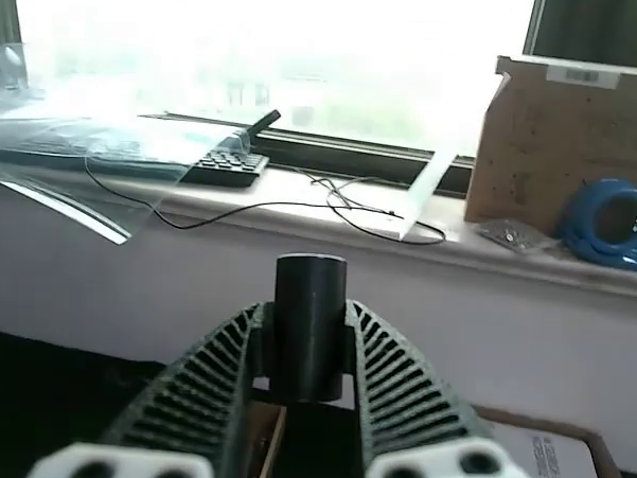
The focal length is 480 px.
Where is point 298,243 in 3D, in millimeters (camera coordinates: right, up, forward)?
(-25, -5, 607)

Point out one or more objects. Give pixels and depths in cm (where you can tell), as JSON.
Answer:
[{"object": "window sill", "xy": [334, 227]}, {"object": "blue tape dispenser", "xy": [615, 227], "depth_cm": 53.6}, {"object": "keyboard", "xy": [223, 166], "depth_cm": 62.2}]

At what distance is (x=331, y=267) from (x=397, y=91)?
2.188 feet

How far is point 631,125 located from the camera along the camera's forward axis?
0.52 meters

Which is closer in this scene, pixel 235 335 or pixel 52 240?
pixel 235 335

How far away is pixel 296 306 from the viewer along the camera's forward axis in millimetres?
130

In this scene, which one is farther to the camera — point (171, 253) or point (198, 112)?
point (198, 112)

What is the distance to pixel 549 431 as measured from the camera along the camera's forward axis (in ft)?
1.96

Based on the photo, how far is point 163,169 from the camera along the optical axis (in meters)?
0.61

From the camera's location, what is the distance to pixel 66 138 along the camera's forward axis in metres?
0.63

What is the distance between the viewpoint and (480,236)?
0.55m

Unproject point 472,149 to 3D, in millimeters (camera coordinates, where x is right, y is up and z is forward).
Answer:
(242, 140, 757)

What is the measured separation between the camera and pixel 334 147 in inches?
29.81

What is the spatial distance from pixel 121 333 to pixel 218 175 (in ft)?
0.95

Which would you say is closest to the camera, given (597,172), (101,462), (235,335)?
(101,462)

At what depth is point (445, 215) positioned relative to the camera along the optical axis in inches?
24.14

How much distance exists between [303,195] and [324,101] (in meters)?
0.23

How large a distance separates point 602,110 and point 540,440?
0.39 meters
